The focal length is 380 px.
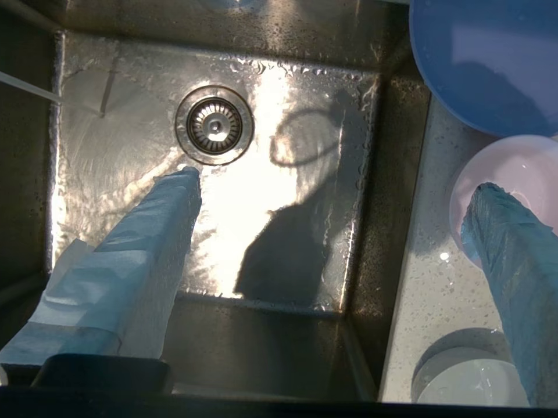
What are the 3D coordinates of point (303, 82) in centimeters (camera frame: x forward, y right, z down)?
(55.4, 3.6, -18.6)

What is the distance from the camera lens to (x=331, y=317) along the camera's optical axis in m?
0.57

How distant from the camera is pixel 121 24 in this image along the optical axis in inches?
19.67

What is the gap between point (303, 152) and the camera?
1.843 ft

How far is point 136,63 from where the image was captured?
56.5 cm

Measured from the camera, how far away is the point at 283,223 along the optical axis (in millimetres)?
576

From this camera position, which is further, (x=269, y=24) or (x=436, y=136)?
(x=269, y=24)

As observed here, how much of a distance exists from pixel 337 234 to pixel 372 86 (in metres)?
0.22

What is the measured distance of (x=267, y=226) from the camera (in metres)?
0.58

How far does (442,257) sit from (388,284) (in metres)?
0.07

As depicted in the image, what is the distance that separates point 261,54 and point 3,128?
13.82 inches

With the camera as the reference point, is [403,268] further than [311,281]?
No

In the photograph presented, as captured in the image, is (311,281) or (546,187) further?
(311,281)

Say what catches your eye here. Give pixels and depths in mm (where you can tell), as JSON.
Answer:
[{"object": "counter", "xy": [429, 279], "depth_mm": 352}, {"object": "whitish bowl", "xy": [466, 379]}, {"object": "pale pink bowl", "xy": [530, 186], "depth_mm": 329}, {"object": "strainer", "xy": [214, 125], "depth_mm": 571}, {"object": "blue-lilac plate", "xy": [530, 57], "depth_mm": 322}]

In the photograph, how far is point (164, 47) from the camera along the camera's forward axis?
559 millimetres

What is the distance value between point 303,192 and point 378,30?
0.24 metres

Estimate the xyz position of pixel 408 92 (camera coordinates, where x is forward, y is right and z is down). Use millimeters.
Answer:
(415, 146, -131)

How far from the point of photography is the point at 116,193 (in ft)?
1.94
